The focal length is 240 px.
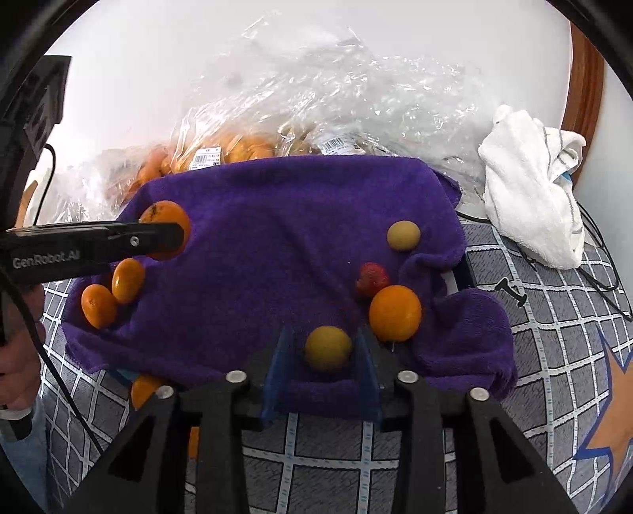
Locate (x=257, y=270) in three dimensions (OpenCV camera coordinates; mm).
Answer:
(-48, 1, 180)

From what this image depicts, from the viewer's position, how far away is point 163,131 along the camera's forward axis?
0.328m

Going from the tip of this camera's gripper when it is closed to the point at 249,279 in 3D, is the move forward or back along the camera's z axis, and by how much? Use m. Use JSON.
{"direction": "forward", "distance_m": 0.047}

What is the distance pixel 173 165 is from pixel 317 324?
1.093 ft

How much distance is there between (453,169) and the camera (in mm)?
258

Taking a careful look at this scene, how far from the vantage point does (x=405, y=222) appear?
173 mm

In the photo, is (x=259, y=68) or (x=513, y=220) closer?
(x=513, y=220)

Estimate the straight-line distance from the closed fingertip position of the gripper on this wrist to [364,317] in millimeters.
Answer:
31

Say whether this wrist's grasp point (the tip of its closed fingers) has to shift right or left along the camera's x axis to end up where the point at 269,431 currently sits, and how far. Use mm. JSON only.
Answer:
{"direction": "left", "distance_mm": 31}

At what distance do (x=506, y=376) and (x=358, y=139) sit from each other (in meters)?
0.262

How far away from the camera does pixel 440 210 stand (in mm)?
171

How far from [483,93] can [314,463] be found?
1.625 ft

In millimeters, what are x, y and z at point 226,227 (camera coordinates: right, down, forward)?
(-90, -39, 215)

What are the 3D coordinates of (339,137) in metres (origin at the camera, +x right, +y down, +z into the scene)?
(0.020, -0.150, 0.249)

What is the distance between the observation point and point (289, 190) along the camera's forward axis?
234mm

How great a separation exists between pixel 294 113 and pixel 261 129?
0.169ft

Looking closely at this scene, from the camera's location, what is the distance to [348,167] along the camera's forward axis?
219 millimetres

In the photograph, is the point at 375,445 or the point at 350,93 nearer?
the point at 375,445

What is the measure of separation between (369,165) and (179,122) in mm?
300

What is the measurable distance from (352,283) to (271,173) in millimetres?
143

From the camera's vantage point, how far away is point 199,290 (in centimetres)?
17.2

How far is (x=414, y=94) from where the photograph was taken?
23.4 centimetres

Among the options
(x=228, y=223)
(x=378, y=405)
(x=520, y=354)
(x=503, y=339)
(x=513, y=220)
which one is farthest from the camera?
(x=228, y=223)

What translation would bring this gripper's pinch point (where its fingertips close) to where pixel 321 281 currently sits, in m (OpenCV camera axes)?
(-0.001, -0.028, 0.039)

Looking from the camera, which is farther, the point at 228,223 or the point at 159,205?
the point at 228,223

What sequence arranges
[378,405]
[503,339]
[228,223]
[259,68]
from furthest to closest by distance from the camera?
[259,68] → [228,223] → [503,339] → [378,405]

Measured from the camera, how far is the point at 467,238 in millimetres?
189
